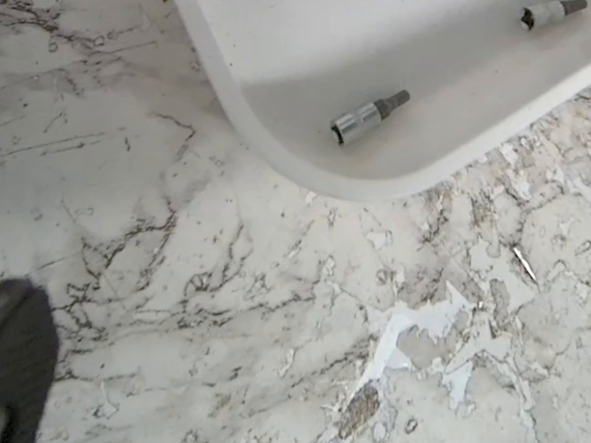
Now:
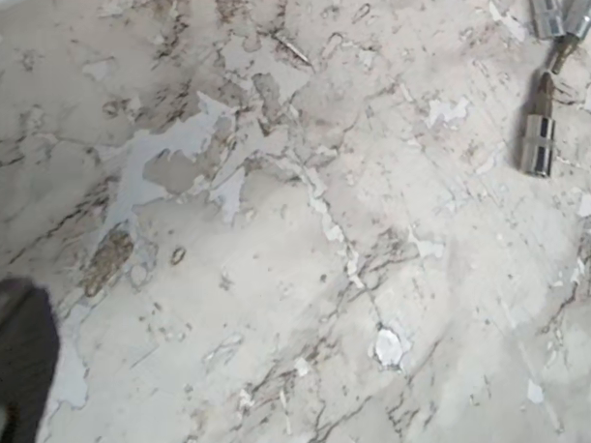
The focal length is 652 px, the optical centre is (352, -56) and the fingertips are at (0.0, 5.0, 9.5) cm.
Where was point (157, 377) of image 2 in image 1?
out of view
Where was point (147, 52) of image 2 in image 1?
[415, 235]
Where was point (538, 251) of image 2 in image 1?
out of view
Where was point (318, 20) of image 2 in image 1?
[548, 245]
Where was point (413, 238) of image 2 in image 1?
out of view
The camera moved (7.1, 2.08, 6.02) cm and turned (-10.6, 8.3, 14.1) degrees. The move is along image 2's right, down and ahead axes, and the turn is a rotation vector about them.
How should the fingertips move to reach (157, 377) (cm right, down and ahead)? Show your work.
Same point in image 1: out of view, so can't triangulate
Depth by eye ~ 18.8 cm
Right of the camera ~ -5.7 cm
Down from the camera ~ 11.7 cm
From the fingertips = (right, down, depth) - fingertips = (-5.7, 11.7, 18.8) - (0.0, 5.0, 9.5) = (-5.7, 6.7, 9.3) cm
Would closing now pinch that exact spot? no
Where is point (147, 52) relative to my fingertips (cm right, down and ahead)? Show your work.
Same point in image 1: (415, 235)
Lens distortion: small
Corrected for the turn = (415, 235) rotated by (10.6, -8.3, -14.1) degrees = (370, 88)
Disparity in x = 370 - 147 = 223 px
Pixels from centre = 370 - 352 = 18 px
Depth = (focal length * move right - pixels from centre * move ahead) / disparity = (652 * 7.1 - 18 * 6.02) / 223 = (4629.2 - 108.36) / 223 = 4520.84 / 223 = 20.3 cm
Right of the camera ~ -6.4 cm
Down from the camera ~ 3.2 cm
From the fingertips = (right, down, depth) - fingertips = (-6.4, 3.2, 20.3) - (0.0, 5.0, 9.5) = (-6.4, -1.8, 10.8) cm
Would closing now pinch that exact spot? no
